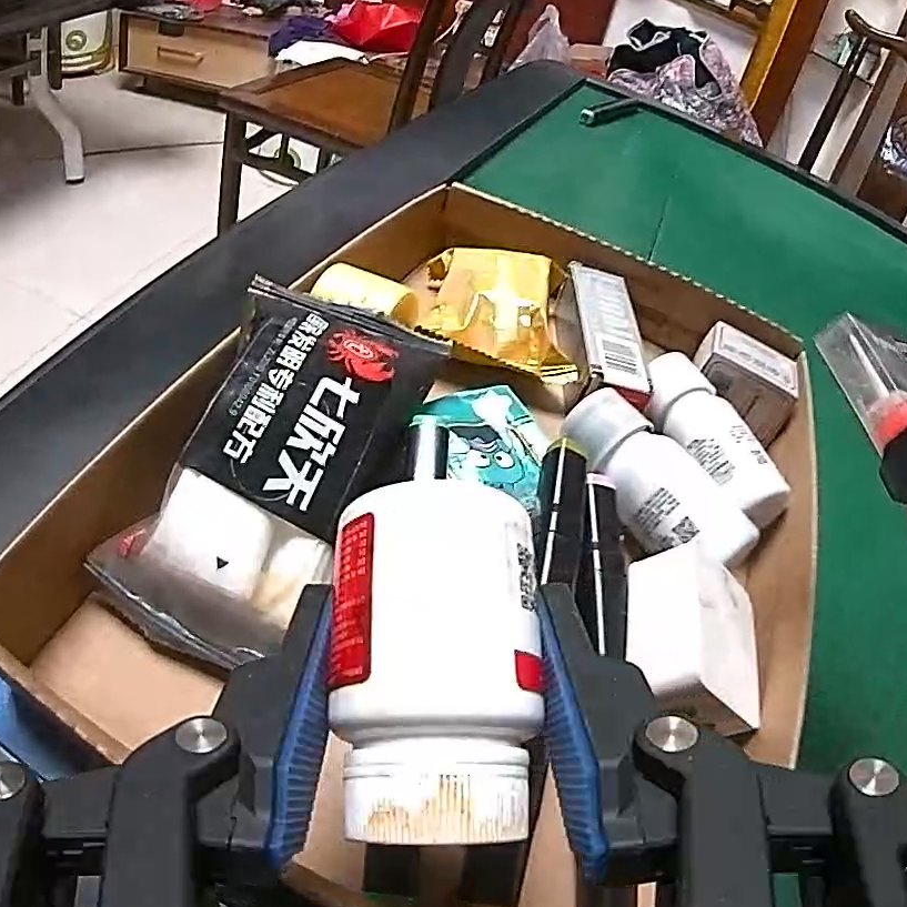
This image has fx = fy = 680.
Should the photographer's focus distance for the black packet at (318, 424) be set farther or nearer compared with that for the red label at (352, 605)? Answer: farther
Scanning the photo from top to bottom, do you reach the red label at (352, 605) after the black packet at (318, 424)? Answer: yes
